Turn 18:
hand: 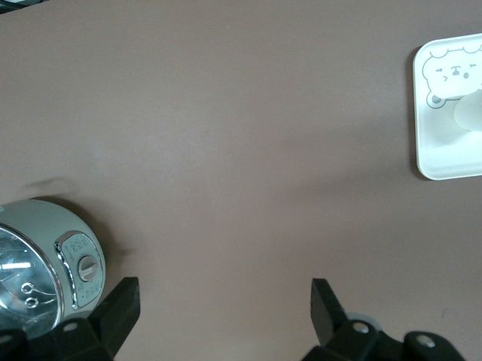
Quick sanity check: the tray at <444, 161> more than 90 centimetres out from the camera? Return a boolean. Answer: false
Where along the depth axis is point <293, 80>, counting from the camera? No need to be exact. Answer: 48 centimetres
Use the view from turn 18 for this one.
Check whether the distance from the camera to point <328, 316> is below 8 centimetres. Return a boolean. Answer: false
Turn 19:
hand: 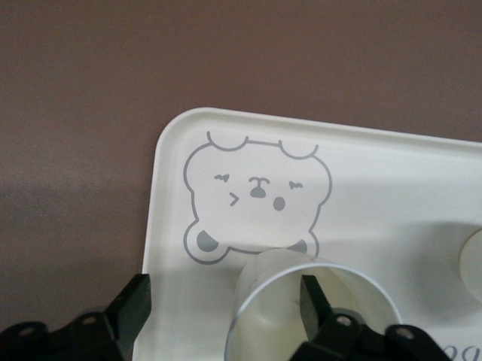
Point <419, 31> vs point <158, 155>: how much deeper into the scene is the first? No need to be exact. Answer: 3 centimetres
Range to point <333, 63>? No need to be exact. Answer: 21 centimetres
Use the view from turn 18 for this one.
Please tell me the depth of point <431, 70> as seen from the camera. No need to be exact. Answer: 46 centimetres
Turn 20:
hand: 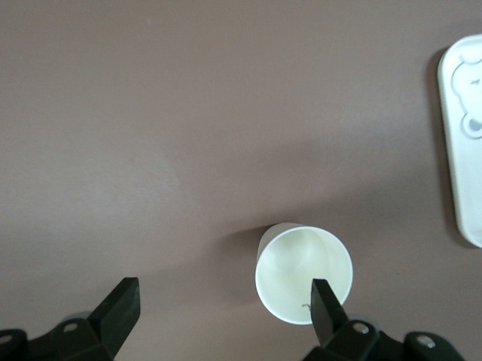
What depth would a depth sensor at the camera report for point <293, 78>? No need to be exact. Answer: 30 centimetres
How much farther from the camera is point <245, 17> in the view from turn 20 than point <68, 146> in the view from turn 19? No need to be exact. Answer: 10 centimetres
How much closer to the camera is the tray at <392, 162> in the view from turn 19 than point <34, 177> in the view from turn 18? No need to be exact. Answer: 32 centimetres
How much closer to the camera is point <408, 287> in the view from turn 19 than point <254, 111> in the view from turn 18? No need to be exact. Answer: 28 centimetres
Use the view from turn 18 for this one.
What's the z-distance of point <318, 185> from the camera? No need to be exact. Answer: 50 centimetres
